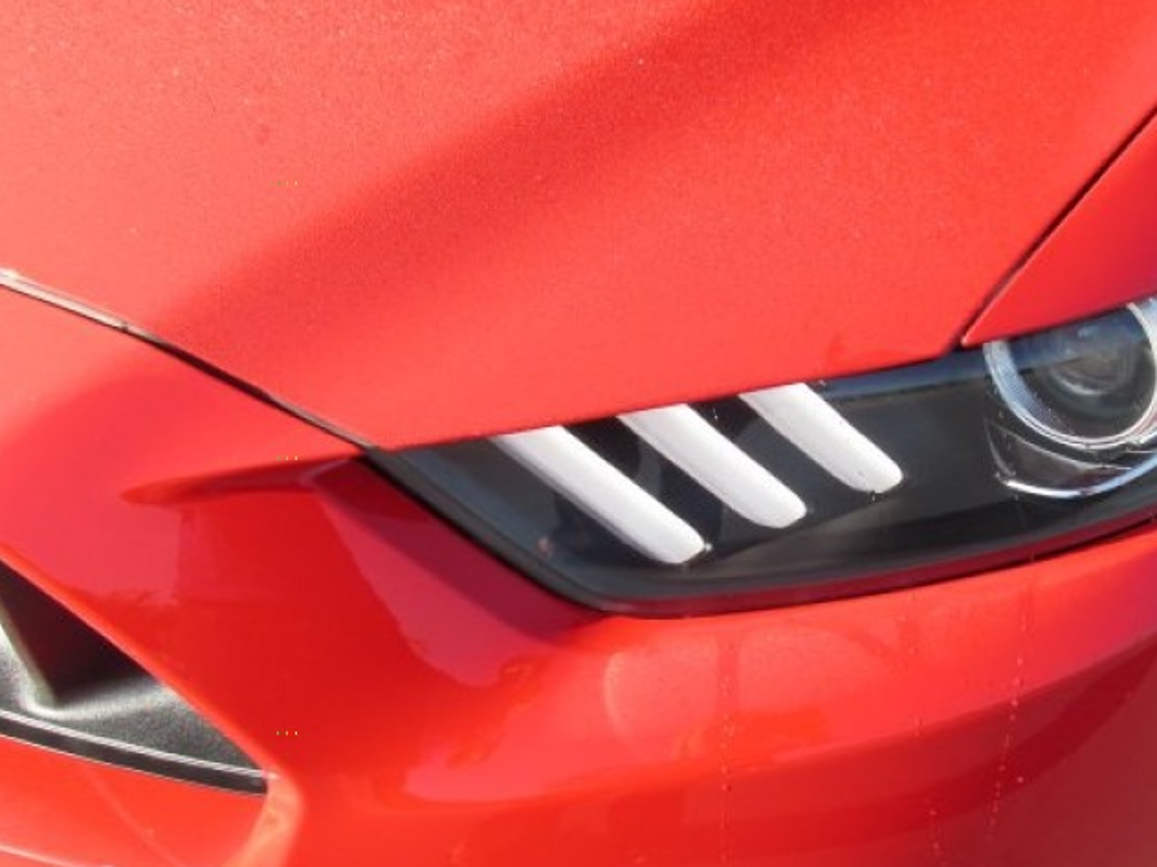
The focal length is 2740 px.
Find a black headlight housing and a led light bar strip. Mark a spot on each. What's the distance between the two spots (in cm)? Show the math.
Black headlight housing: pixel (945, 442), depth ~ 142.7 cm
Led light bar strip: pixel (606, 495), depth ~ 140.1 cm
Gap across the image ~ 17.7 cm
Depth gap = 142.7 - 140.1 = 2.6 cm
Distance = sqrt(gap across the image**2 + depth gap**2) = sqrt(17.7**2 + 2.6**2) = 17.9 cm
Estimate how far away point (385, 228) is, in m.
1.41
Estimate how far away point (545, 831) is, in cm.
138.4
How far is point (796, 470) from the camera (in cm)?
141.5
